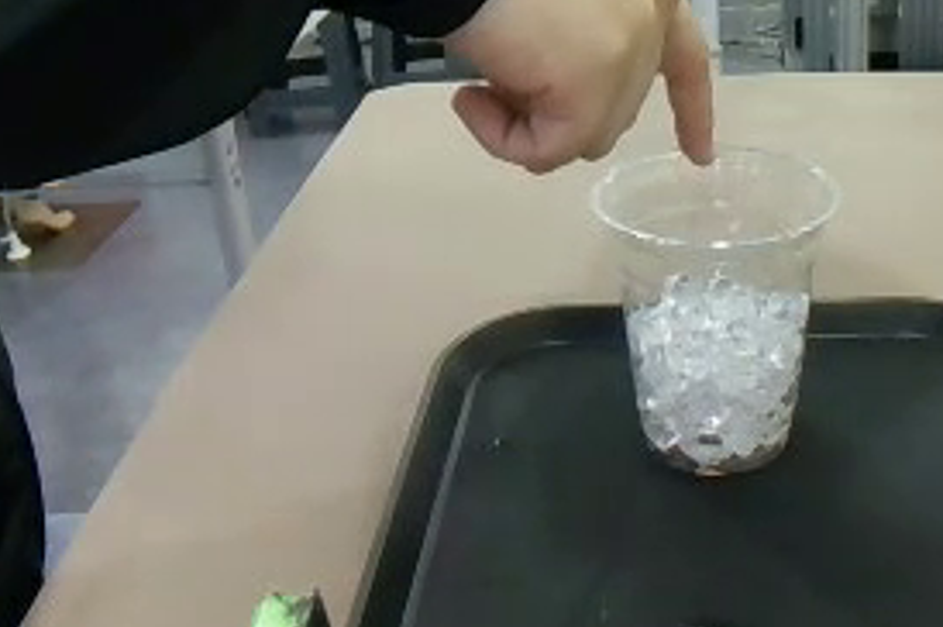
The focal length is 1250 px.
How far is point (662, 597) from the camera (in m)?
0.412
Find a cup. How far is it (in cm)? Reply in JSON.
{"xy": [717, 311], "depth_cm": 43.1}
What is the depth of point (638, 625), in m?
0.399
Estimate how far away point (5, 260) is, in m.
2.815
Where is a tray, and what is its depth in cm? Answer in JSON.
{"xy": [879, 563], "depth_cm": 42.2}
